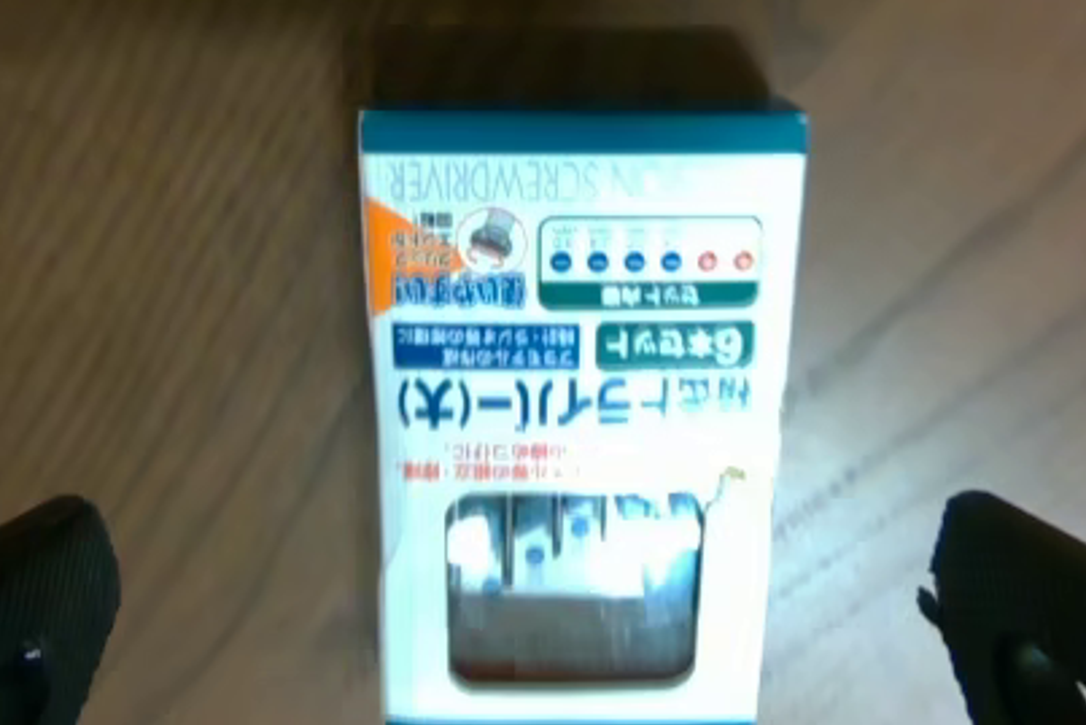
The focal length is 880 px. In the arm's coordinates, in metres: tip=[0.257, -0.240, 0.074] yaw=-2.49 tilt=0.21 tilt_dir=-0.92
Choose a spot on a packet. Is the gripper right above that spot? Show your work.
Packet: pixel (572, 413)
Where the gripper would land: (507, 375)
Error right in the image: about 0.012 m
Error up in the image: about -0.006 m
Image right, in the arm's axes = (cos(yaw), sin(yaw)) = (cos(-2.49), sin(-2.49)) = (-0.795, -0.606)
Image up, in the arm's axes = (-sin(yaw), cos(yaw)) = (0.606, -0.795)
Move = error right * image right + error up * image up = 0.012 * (-0.795, -0.606) + (-0.006) * (0.606, -0.795) = (-0.013, -0.003) m
Goal = tip + move = (0.257, -0.240) + (-0.013, -0.003) = (0.244, -0.243) m
Length of the move = sqrt((-0.013)^2 + (-0.003)^2) = 0.013 m
Lined up (within 0.02 m)? 0.013 < 0.02, so yes
